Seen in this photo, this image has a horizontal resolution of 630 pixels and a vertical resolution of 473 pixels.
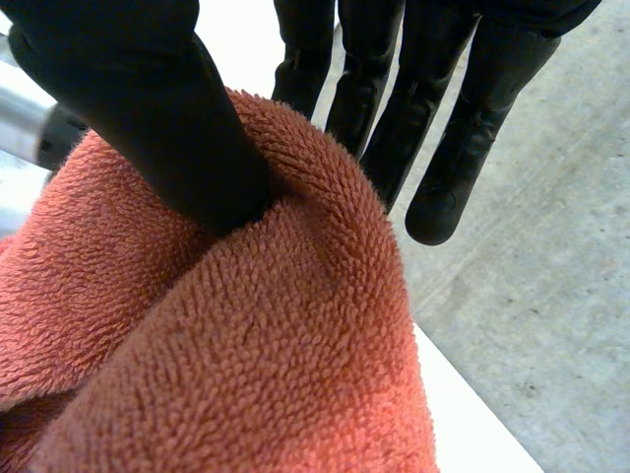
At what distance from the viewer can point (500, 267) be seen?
2.108ft

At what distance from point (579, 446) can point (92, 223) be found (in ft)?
2.343

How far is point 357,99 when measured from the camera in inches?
5.19

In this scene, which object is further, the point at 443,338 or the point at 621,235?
the point at 443,338

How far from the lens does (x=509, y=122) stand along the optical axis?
2.124 ft

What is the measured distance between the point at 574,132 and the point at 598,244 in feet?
0.569

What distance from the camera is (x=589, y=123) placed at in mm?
575

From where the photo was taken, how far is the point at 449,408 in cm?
56.2

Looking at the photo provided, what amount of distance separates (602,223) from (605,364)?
7.88 inches

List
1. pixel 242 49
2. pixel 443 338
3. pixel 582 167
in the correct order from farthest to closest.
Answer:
pixel 242 49 > pixel 443 338 > pixel 582 167

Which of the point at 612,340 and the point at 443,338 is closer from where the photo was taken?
the point at 612,340

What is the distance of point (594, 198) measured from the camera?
56.5 cm

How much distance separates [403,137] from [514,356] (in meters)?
0.620

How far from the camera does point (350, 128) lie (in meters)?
0.133

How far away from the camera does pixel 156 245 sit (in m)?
0.087

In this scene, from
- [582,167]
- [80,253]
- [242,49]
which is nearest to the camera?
[80,253]

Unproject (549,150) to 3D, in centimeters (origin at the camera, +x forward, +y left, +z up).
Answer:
(60.6, -37.5, 13.1)

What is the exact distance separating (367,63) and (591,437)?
0.665m

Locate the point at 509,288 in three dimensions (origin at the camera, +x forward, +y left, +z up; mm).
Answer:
(631, -324, -90)

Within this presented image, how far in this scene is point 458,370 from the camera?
0.675 m

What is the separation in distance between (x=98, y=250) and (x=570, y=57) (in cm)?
73.3

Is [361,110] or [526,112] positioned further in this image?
[526,112]

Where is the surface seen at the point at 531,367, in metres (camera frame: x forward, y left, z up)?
(0.603, -0.344, -0.210)
